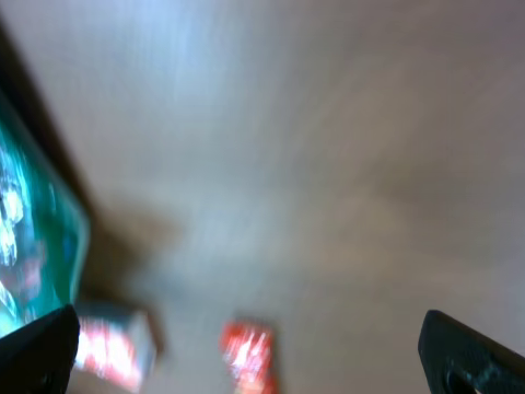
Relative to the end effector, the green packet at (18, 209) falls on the left.
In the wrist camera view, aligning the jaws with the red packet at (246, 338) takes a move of 2 mm to the left and 111 mm down.
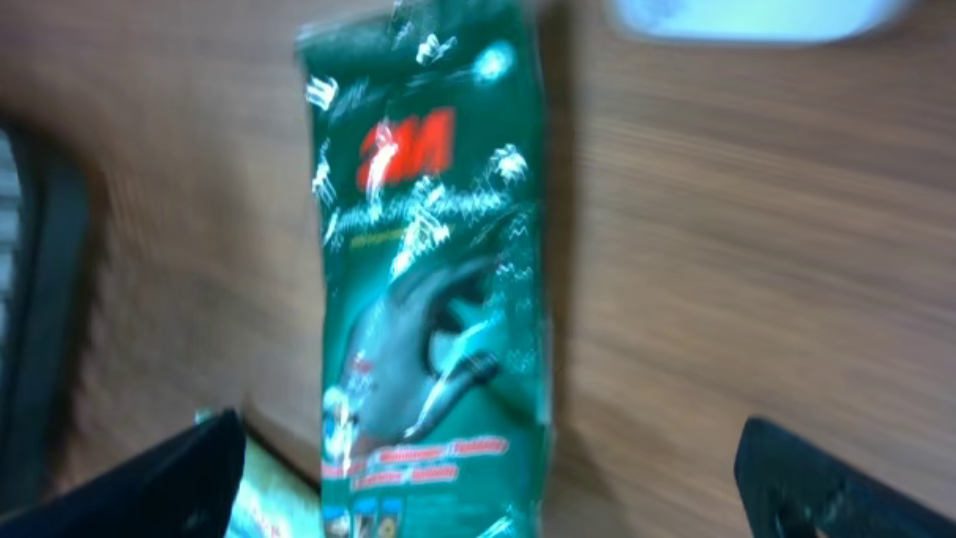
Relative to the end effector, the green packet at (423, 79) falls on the left.
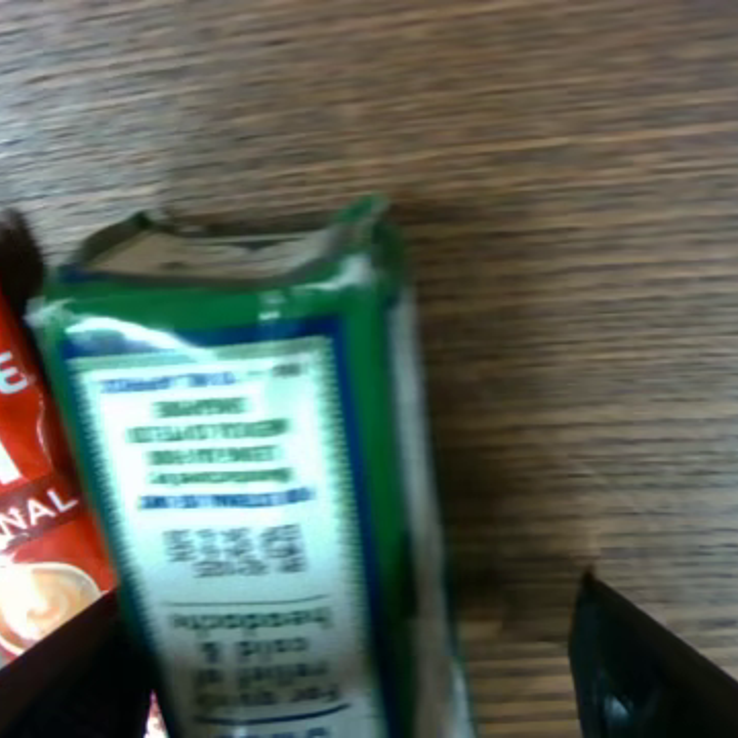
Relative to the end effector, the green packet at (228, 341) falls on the left.
